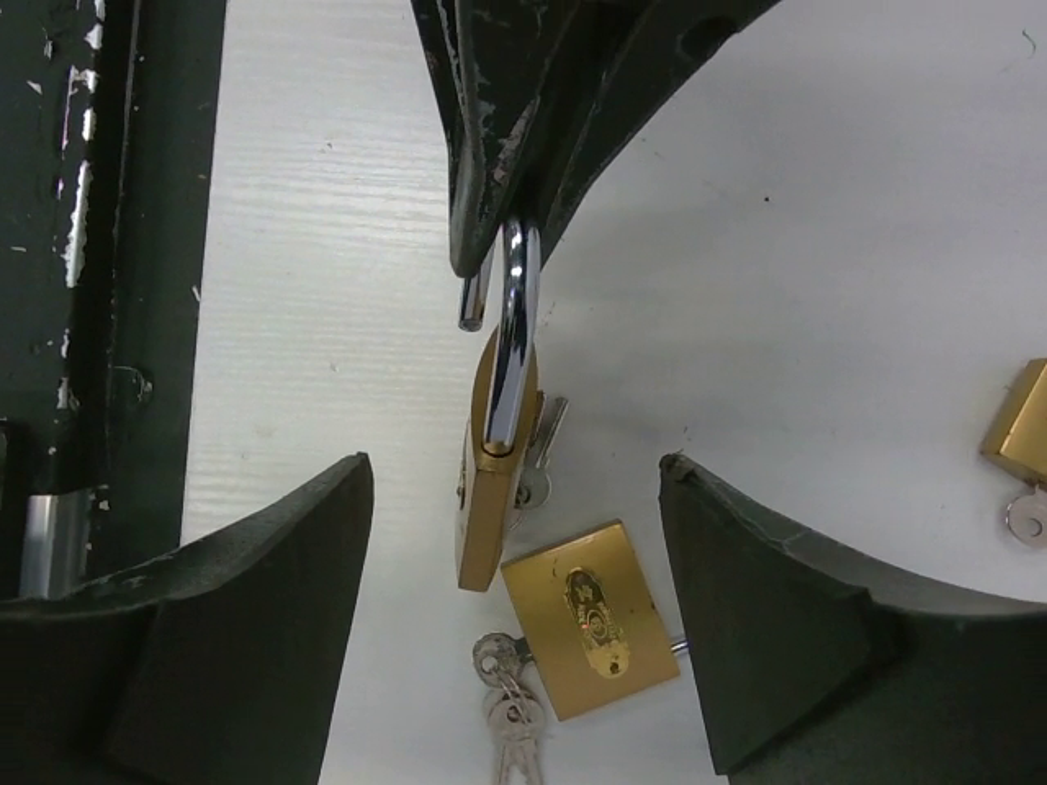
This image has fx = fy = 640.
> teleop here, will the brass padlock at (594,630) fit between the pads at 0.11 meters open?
Yes
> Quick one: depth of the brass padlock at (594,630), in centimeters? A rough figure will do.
21 centimeters
